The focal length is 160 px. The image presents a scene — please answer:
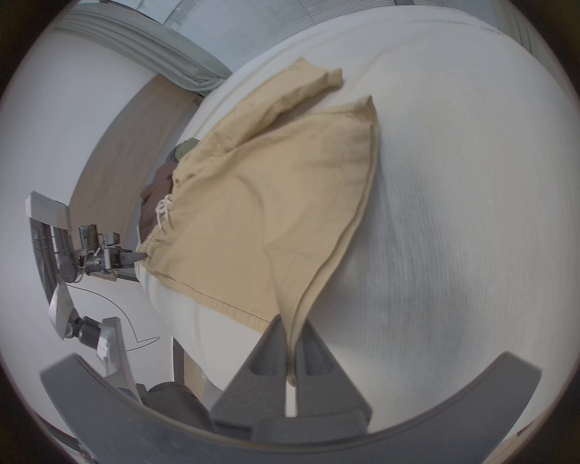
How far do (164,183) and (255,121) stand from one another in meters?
0.432

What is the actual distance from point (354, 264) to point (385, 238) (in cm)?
2.8

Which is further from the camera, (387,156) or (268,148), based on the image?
(268,148)

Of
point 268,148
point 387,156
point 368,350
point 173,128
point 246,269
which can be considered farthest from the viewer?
point 173,128

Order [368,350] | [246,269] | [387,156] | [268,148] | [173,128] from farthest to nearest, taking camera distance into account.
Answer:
[173,128] > [268,148] > [246,269] > [387,156] > [368,350]

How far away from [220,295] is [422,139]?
0.249 metres

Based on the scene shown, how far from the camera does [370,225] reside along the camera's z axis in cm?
10.5

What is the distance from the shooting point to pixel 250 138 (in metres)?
0.200

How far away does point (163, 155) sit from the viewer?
785 mm

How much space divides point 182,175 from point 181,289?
22.1 cm

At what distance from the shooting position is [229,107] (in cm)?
39.5

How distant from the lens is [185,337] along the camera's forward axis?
0.650ft

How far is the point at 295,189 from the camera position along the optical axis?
0.140 meters

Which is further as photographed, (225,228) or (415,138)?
(225,228)

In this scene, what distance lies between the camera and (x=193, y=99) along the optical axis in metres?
0.888

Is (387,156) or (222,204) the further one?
(222,204)

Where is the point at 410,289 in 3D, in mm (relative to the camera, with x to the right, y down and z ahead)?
(76, 36, 81)

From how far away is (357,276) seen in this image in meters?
0.102

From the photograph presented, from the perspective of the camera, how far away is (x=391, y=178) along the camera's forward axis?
104 millimetres

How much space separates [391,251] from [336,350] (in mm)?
80

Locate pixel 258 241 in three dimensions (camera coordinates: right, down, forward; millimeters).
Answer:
(-31, 9, 152)

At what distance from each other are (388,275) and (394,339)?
4.2 cm

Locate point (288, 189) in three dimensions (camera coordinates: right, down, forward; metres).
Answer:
(0.000, -0.041, 0.145)
